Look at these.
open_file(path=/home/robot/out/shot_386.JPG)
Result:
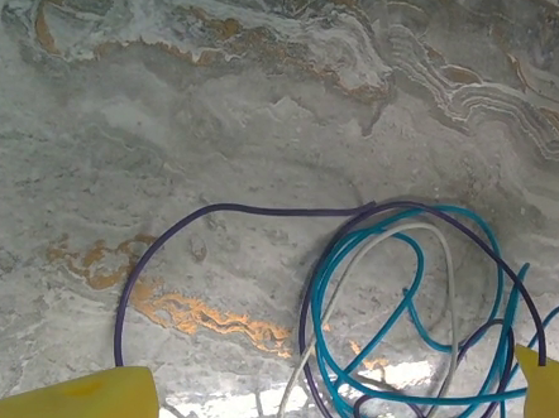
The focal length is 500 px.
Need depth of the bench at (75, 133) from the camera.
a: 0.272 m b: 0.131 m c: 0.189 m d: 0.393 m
b
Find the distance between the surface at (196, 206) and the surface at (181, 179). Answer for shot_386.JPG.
0.008 m
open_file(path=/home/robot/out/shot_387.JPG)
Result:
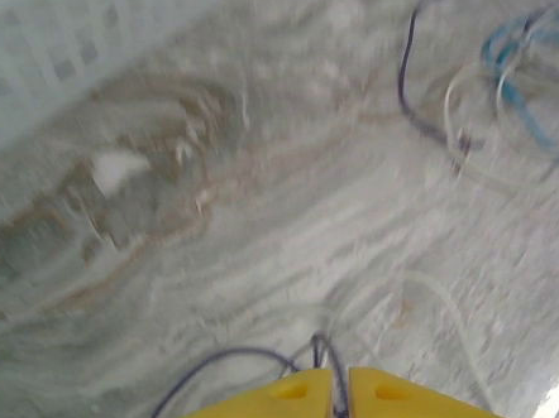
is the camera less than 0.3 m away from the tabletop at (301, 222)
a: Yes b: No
a
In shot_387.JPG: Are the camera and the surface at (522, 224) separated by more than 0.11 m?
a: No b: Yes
b
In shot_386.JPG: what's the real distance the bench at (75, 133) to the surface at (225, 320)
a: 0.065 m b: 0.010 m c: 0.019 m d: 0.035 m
a
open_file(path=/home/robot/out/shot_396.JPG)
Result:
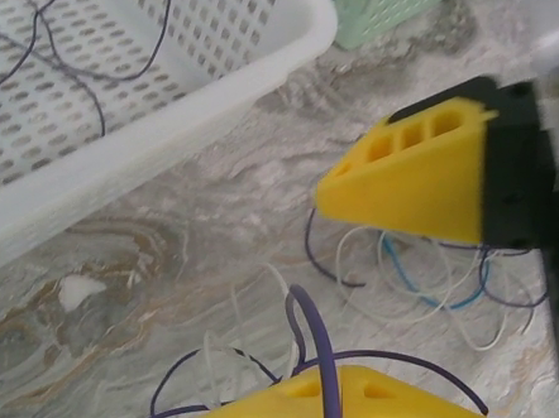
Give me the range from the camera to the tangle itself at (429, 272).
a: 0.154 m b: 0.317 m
b
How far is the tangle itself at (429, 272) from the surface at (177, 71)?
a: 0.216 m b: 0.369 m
a
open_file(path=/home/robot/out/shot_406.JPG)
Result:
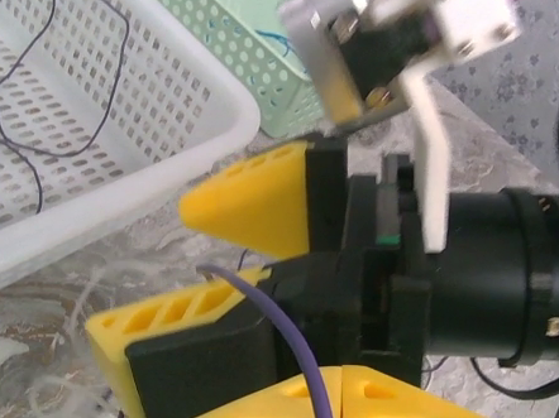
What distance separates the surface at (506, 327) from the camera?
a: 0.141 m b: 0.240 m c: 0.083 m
a
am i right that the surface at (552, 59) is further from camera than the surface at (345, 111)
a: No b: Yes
b
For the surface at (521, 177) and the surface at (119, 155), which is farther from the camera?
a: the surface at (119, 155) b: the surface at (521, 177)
b
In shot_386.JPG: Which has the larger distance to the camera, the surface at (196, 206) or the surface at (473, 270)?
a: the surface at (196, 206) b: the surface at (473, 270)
b
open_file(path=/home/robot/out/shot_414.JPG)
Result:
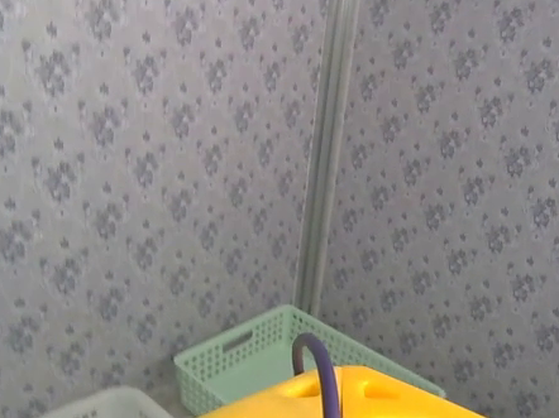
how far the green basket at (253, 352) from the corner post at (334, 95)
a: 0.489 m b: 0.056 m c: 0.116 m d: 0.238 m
a
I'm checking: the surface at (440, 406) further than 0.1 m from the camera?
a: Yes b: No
b
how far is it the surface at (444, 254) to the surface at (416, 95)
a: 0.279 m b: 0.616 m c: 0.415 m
a
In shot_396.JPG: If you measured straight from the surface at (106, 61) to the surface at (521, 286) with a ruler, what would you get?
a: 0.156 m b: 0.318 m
b
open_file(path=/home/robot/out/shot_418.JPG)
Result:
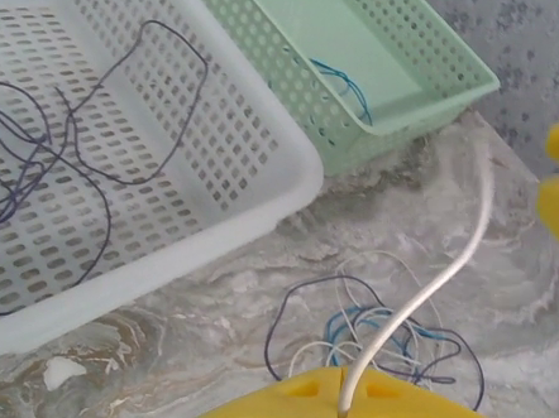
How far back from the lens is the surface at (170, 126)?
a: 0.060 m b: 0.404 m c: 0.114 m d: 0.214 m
b
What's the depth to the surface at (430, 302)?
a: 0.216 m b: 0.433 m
b
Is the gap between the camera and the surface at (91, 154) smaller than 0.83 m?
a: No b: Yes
b
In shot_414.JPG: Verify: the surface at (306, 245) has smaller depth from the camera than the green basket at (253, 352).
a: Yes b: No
b
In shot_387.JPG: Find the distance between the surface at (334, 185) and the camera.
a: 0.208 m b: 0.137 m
a
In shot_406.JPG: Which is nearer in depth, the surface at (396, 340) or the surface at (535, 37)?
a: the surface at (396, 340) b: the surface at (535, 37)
a
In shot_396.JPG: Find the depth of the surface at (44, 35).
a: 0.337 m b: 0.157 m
a
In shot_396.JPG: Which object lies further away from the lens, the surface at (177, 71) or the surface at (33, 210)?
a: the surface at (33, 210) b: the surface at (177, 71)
b
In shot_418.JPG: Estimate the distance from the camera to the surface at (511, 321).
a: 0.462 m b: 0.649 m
a
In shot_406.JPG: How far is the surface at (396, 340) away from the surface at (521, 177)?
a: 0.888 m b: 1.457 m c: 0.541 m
c
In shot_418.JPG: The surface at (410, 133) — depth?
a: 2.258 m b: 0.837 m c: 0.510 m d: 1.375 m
c
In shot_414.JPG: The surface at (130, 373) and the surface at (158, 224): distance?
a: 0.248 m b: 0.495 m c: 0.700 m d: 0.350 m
a
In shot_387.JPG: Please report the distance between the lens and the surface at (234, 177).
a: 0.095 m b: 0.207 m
b
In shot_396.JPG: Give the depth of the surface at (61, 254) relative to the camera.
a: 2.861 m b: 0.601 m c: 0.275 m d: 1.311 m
c
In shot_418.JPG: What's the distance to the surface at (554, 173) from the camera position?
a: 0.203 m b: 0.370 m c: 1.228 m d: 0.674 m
d
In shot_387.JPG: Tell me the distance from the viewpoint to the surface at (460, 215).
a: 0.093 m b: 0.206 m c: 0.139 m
b
